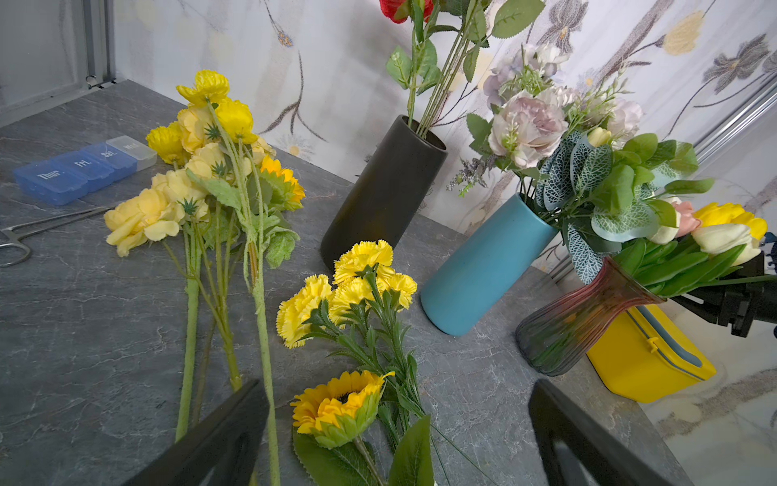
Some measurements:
Along the image's horizontal, which way should someone push the sunflower at pixel (336, 409) to move it toward the teal vase at pixel (487, 265), left or right? right
To bring the teal vase at pixel (487, 265) within the gripper's grasp, should the gripper travel toward the camera image's left side? no
Does the teal vase at pixel (487, 265) fall short of being as far from the camera as the sunflower at pixel (336, 409)? no
Would the sunflower at pixel (336, 409) need a longer hook than the teal vase at pixel (487, 265) to pull it in to the camera? no
